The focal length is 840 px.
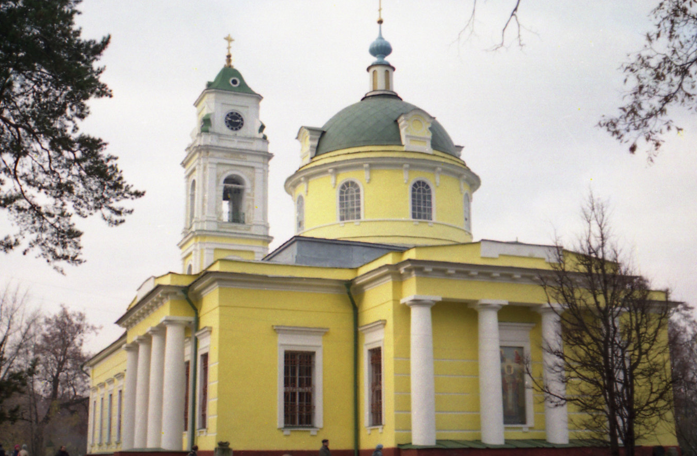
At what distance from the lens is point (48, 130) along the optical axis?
1318 cm

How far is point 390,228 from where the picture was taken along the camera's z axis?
92.9ft

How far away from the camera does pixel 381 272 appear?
75.2 feet

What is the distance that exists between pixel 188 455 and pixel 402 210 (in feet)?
35.1

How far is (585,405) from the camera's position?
59.9ft

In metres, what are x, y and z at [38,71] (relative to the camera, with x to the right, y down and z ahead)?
(-4.87, -2.45, 13.33)

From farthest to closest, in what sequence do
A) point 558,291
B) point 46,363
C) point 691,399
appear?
point 46,363
point 691,399
point 558,291

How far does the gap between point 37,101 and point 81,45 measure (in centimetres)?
120

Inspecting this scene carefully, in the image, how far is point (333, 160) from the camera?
29.5 meters

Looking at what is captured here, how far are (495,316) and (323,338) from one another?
490 centimetres

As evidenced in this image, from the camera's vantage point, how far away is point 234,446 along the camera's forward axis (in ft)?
72.9

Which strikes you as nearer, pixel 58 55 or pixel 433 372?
pixel 58 55

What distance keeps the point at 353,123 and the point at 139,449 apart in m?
13.5

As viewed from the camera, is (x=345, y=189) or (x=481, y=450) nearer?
(x=481, y=450)

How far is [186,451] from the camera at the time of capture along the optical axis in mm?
24330

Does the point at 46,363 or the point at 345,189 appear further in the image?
the point at 46,363

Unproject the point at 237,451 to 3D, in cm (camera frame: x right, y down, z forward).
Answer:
(-290, 586, 2216)

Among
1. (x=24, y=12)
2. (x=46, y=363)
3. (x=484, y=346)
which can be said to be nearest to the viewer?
(x=24, y=12)

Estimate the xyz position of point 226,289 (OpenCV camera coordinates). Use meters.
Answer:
(-3.35, 1.69, 23.15)

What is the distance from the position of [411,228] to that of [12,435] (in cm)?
4307

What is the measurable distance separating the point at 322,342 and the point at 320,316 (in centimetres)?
76

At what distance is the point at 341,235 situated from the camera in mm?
28784

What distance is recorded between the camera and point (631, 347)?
19.9m
